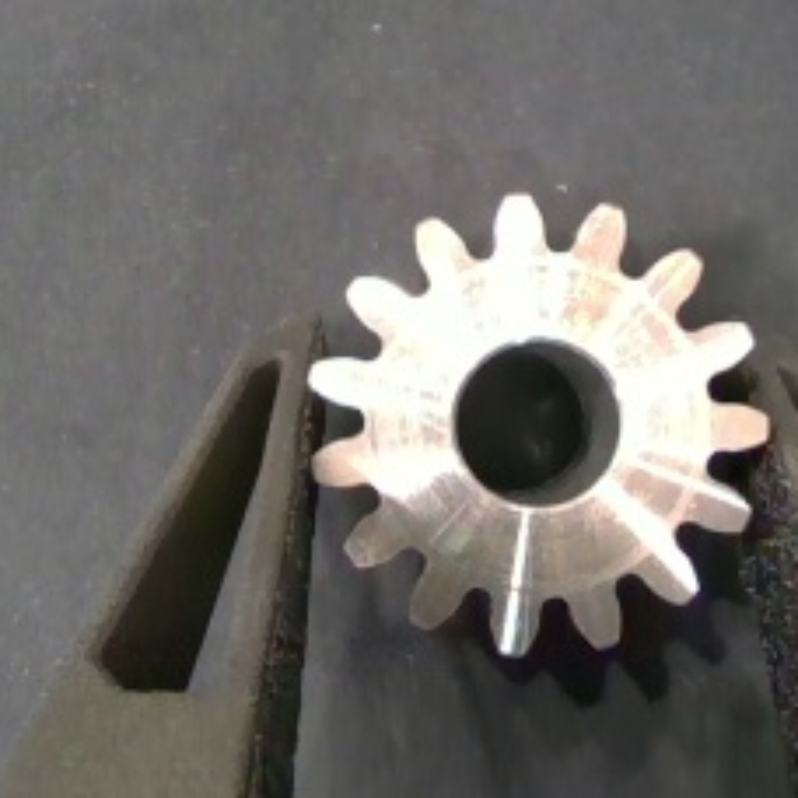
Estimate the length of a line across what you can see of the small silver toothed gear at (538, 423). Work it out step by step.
Real size ~ 3.9 cm
Edge pixels: (328, 446), (732, 403)
Apparent size = sqrt((732 - 328)**2 + (446 - 403)**2) = 406 px
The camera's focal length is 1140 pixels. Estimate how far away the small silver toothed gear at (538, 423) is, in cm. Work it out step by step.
Distance from the camera = focal length * real size / apparent size = 1140 * 3.9 / 406 = 11.0 cm
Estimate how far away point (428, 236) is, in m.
0.116
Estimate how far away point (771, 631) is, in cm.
10.5
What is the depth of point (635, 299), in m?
0.110
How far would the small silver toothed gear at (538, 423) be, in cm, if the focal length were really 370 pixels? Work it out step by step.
Distance from the camera = focal length * real size / apparent size = 370 * 3.9 / 406 = 3.6 cm
